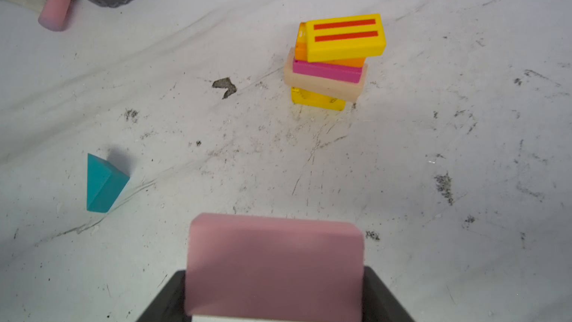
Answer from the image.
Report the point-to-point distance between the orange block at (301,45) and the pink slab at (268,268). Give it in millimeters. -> 175
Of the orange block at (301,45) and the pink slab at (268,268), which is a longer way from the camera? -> orange block
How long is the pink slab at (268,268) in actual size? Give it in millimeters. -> 58
